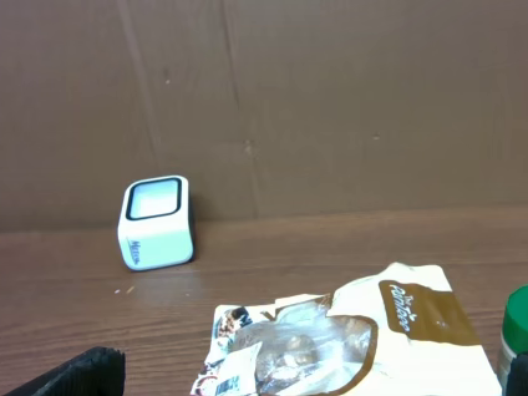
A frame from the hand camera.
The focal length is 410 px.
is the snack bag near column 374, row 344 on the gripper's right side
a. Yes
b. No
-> a.
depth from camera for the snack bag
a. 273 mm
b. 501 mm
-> a.
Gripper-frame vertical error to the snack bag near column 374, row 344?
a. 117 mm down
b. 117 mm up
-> a.
